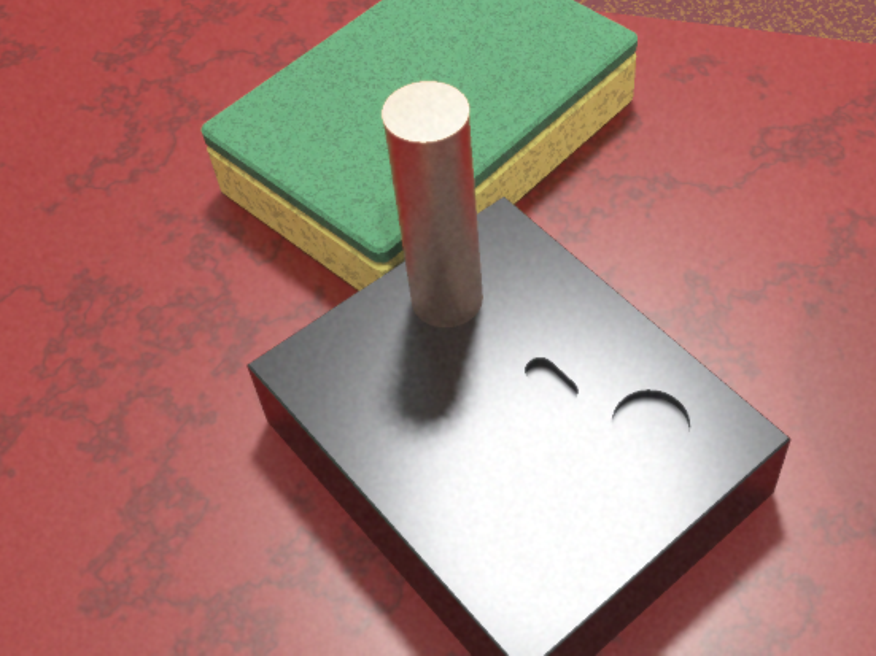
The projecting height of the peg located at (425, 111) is 6.2 cm.
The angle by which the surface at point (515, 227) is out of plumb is 90 degrees.
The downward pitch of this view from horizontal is 54 degrees.
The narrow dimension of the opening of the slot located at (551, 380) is 0.7 cm.
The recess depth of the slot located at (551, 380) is 0.4 cm.
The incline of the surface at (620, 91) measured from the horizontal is 90 degrees.
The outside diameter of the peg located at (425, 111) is 1.7 cm.
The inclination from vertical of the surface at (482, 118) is 90 degrees.
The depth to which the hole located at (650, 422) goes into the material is 0.3 cm.
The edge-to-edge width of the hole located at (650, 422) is 1.8 cm.
